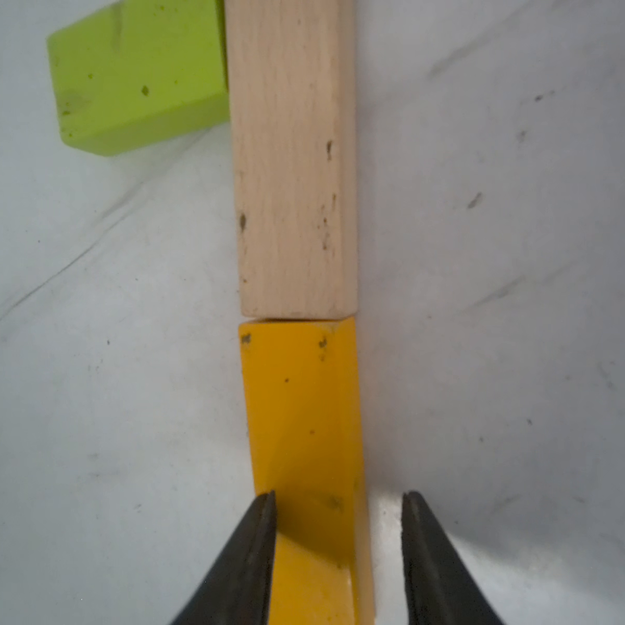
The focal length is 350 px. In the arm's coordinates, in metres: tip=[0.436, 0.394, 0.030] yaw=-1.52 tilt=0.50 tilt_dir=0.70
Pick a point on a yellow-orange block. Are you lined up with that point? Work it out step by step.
Yellow-orange block: at (302, 410)
Going straight down, the gripper lands at: (342, 512)
Error right in the picture ≈ -0.008 m
Error up in the picture ≈ 0.029 m
Picture right, in the arm's axes = (cos(yaw), sin(yaw)) = (cos(-1.52), sin(-1.52)) = (0.051, -0.999)
Picture up, in the arm's axes = (-sin(yaw), cos(yaw)) = (0.999, 0.051)
Move = error right * picture right + error up * picture up = -0.008 * (0.051, -0.999) + 0.029 * (0.999, 0.051) = (0.029, 0.009) m
Target = tip + move = (0.436, 0.394) + (0.029, 0.009) = (0.465, 0.403) m
Length of the move = sqrt(0.029^2 + 0.009^2) = 0.030 m
Lined up (within 0.02 m)? 0.030 >= 0.02, so no
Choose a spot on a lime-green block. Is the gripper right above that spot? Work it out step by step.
Lime-green block: at (134, 75)
Going straight down, the gripper lands at: (342, 512)
Error right in the picture ≈ -0.054 m
Error up in the picture ≈ 0.108 m
Picture right, in the arm's axes = (cos(yaw), sin(yaw)) = (cos(-1.52), sin(-1.52)) = (0.051, -0.999)
Picture up, in the arm's axes = (-sin(yaw), cos(yaw)) = (0.999, 0.051)
Move = error right * picture right + error up * picture up = -0.054 * (0.051, -0.999) + 0.108 * (0.999, 0.051) = (0.105, 0.059) m
Target = tip + move = (0.436, 0.394) + (0.105, 0.059) = (0.541, 0.453) m
Length of the move = sqrt(0.105^2 + 0.059^2) = 0.120 m
Lined up (within 0.02 m)? 0.120 >= 0.02, so no
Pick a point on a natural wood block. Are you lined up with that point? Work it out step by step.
Natural wood block: at (294, 162)
Going straight down, the gripper lands at: (342, 512)
Error right in the picture ≈ -0.009 m
Error up in the picture ≈ 0.084 m
Picture right, in the arm's axes = (cos(yaw), sin(yaw)) = (cos(-1.52), sin(-1.52)) = (0.051, -0.999)
Picture up, in the arm's axes = (-sin(yaw), cos(yaw)) = (0.999, 0.051)
Move = error right * picture right + error up * picture up = -0.009 * (0.051, -0.999) + 0.084 * (0.999, 0.051) = (0.083, 0.013) m
Target = tip + move = (0.436, 0.394) + (0.083, 0.013) = (0.519, 0.407) m
Length of the move = sqrt(0.083^2 + 0.013^2) = 0.084 m
Lined up (within 0.02 m)? 0.084 >= 0.02, so no
